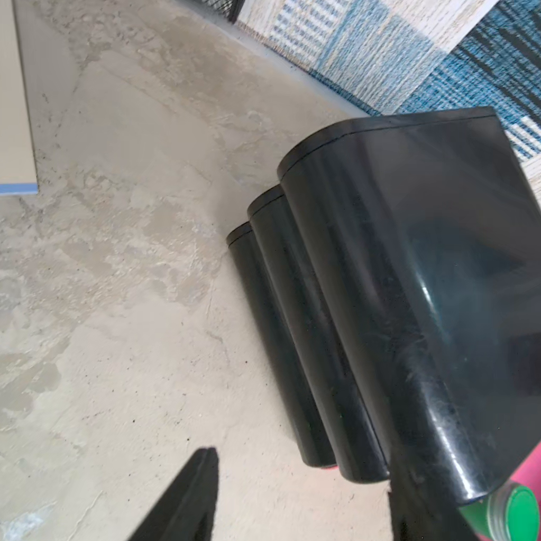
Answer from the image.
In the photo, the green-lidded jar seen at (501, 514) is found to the right of the gripper.
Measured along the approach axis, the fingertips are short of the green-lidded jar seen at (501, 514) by 5.7cm.
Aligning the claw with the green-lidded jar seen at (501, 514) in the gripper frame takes 11.0cm to the right and 12.2cm down.
